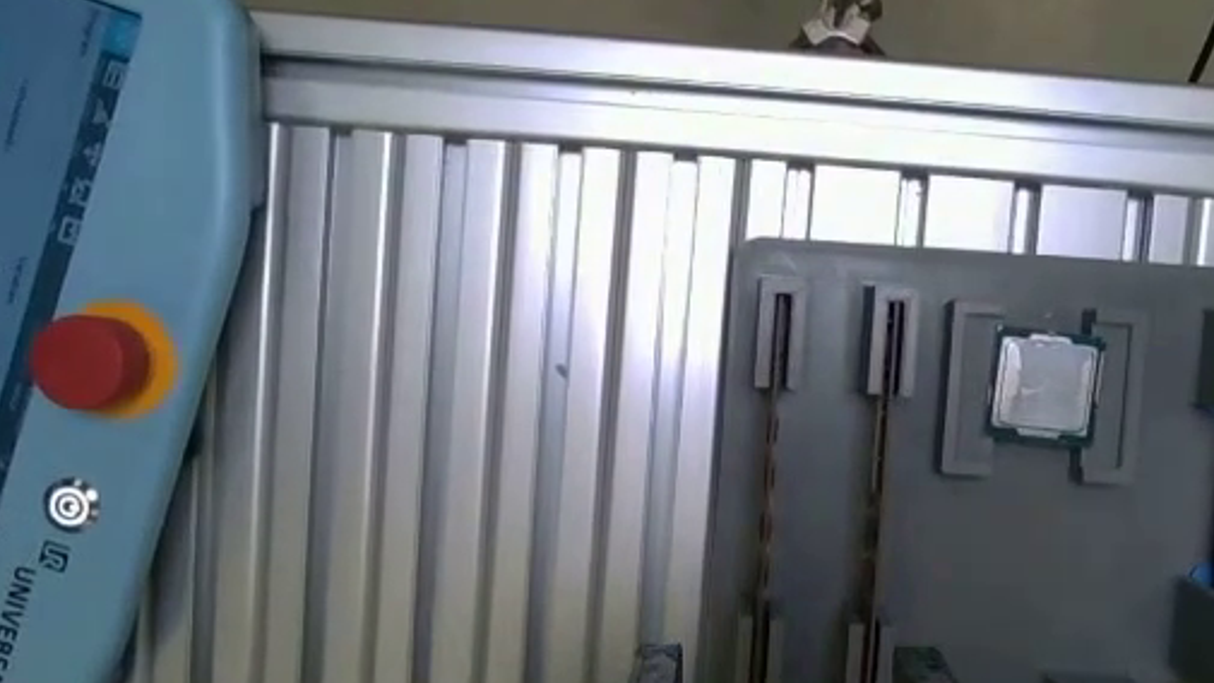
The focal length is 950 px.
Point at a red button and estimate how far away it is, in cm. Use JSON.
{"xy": [87, 359], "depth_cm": 27.8}
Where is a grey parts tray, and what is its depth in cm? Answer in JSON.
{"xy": [1027, 556], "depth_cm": 32.6}
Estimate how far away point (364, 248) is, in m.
0.326
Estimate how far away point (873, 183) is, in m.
0.326
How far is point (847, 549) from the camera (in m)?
0.326
